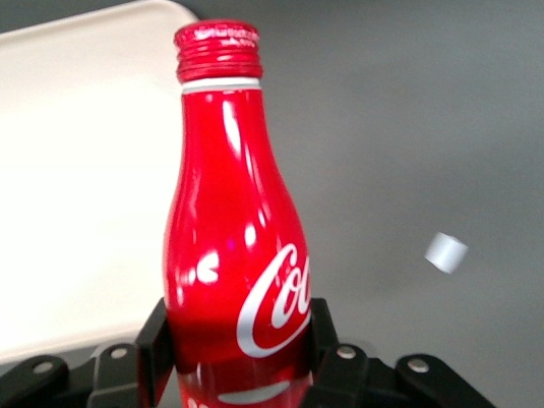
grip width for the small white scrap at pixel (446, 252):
3.3 centimeters
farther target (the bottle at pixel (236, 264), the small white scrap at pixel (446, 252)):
the small white scrap
